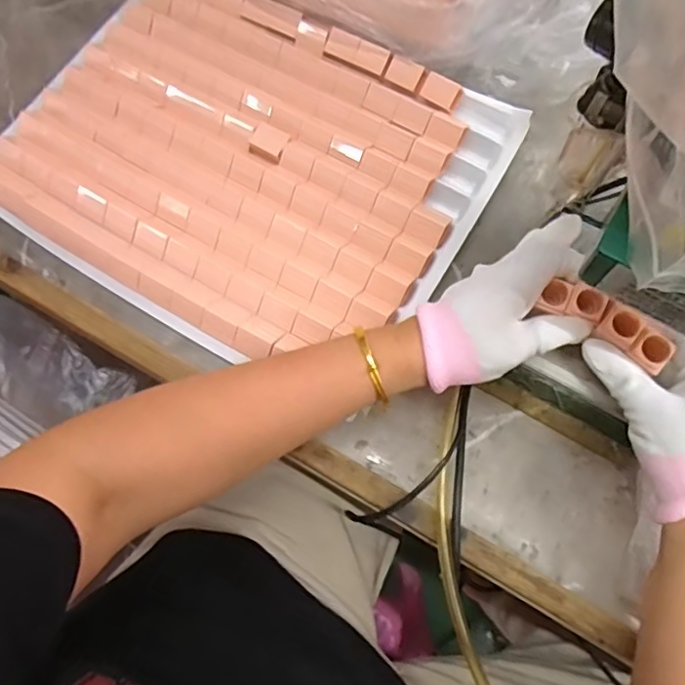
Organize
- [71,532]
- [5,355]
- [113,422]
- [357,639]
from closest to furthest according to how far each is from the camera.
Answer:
[71,532]
[113,422]
[357,639]
[5,355]

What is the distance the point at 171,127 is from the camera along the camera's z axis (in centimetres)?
49.8

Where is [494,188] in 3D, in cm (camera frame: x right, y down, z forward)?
(12.4, -12.6, 47.1)

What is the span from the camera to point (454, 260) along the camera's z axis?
0.463m

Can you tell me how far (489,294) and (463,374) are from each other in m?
0.053

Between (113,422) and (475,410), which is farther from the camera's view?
(475,410)

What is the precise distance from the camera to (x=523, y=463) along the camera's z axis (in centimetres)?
42.5

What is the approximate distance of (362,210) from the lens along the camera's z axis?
1.536 ft

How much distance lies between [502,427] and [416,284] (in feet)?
0.416

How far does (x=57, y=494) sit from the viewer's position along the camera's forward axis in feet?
0.959

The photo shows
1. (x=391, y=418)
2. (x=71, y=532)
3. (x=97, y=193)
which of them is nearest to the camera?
(x=71, y=532)

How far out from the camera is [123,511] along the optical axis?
1.035 ft

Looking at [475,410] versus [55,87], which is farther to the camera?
[55,87]

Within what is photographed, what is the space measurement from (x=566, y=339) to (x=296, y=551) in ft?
0.925

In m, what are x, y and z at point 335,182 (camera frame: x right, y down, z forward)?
(-0.006, -0.132, 0.477)

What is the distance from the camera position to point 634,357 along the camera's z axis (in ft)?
1.156

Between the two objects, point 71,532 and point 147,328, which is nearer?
point 71,532

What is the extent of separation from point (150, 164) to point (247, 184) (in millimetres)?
87

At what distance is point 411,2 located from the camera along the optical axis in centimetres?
45.2

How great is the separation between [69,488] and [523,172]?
41.9 centimetres

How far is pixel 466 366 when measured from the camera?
0.361 meters

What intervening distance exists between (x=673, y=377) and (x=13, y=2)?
70.2 centimetres

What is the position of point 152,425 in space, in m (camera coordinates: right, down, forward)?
(-0.104, 0.045, 0.320)
